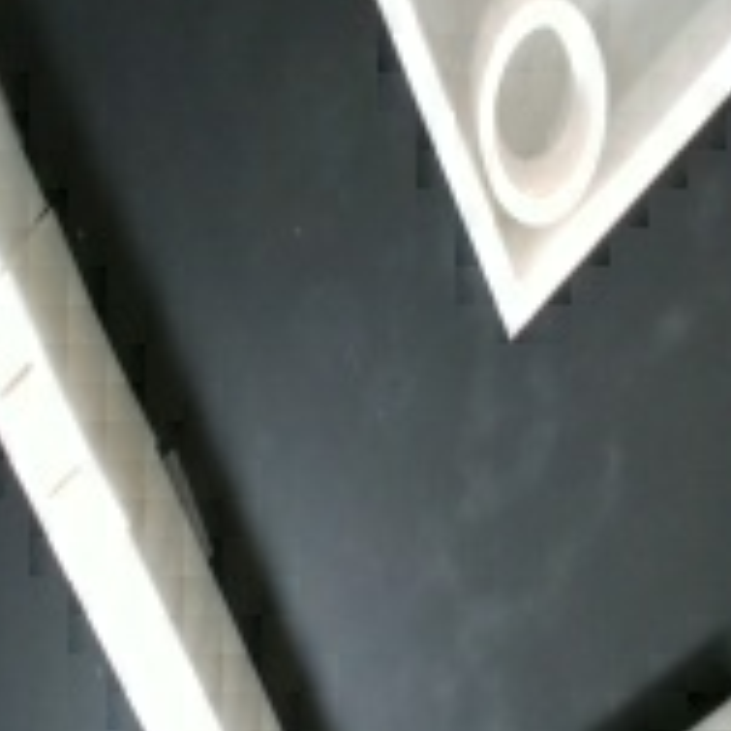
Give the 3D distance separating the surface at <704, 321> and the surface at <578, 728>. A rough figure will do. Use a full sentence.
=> The Euclidean distance from the surface at <704, 321> to the surface at <578, 728> measures 94 millimetres.
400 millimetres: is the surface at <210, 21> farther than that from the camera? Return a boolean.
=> False
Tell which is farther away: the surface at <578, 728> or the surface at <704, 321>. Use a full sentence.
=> Given the surface at <578, 728> and the surface at <704, 321>, the farther one from the lens is the surface at <578, 728>.
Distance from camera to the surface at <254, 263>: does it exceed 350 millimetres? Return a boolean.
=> False
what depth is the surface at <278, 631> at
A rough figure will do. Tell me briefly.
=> The surface at <278, 631> is at a depth of 262 millimetres.
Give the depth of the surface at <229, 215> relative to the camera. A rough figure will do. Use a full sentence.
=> The camera sees the surface at <229, 215> at a depth of 230 millimetres.
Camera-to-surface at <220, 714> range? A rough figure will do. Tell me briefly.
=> The surface at <220, 714> is at a depth of 239 millimetres.
